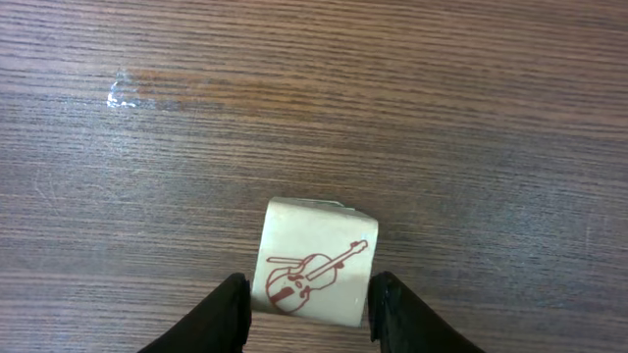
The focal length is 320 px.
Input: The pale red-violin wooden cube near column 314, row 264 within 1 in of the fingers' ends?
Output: yes
